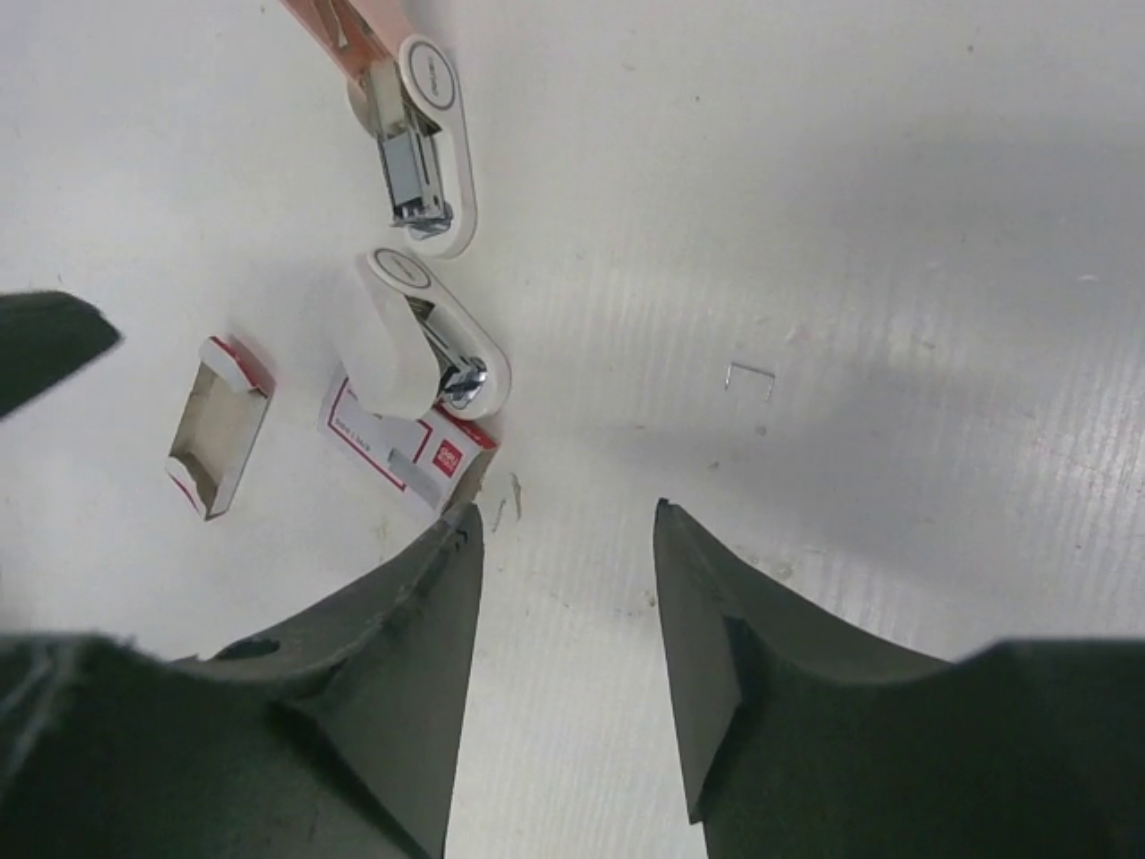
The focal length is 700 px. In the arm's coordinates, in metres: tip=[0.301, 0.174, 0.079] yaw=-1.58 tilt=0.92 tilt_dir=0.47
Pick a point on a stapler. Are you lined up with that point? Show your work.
Stapler: pixel (403, 79)
Spot straight below the gripper: (682, 477)
Gap right in the picture: about -0.081 m
Gap up in the picture: about 0.119 m
Picture right, in the arm's axes = (cos(yaw), sin(yaw)) = (cos(-1.58), sin(-1.58)) = (-0.009, -1.000)
Picture up, in the arm's axes = (-sin(yaw), cos(yaw)) = (1.000, -0.009)
Move = gap right * picture right + gap up * picture up = -0.081 * (-0.009, -1.000) + 0.119 * (1.000, -0.009) = (0.120, 0.080) m
Goal = tip + move = (0.301, 0.174) + (0.120, 0.080) = (0.421, 0.254) m
Distance to move = sqrt(0.120^2 + 0.080^2) = 0.144 m
Lined up (within 0.02 m)? 0.144 >= 0.02, so no
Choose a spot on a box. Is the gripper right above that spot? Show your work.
Box: pixel (426, 464)
Spot straight below the gripper: (682, 477)
Gap right in the picture: about -0.087 m
Gap up in the picture: about -0.001 m
Picture right, in the arm's axes = (cos(yaw), sin(yaw)) = (cos(-1.58), sin(-1.58)) = (-0.009, -1.000)
Picture up, in the arm's axes = (-sin(yaw), cos(yaw)) = (1.000, -0.009)
Move = gap right * picture right + gap up * picture up = -0.087 * (-0.009, -1.000) + (-0.001) * (1.000, -0.009) = (0.000, 0.087) m
Goal = tip + move = (0.301, 0.174) + (0.000, 0.087) = (0.301, 0.261) m
Distance to move = sqrt(0.000^2 + 0.087^2) = 0.087 m
Lined up (within 0.02 m)? 0.087 >= 0.02, so no
